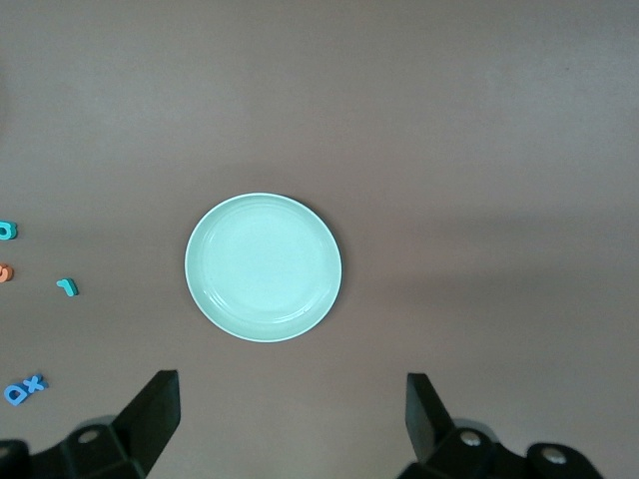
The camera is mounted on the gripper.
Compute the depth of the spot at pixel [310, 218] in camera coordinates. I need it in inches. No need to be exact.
Close to 19 inches.
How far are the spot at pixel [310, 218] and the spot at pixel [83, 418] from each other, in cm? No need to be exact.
47 centimeters
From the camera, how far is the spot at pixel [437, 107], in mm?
It's about 460 millimeters away.
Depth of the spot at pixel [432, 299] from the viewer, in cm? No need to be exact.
Looks like 52 centimeters.
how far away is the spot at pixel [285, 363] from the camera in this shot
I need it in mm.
Estimated at 547 millimeters.
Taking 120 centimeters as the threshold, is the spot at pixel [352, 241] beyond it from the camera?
Nope
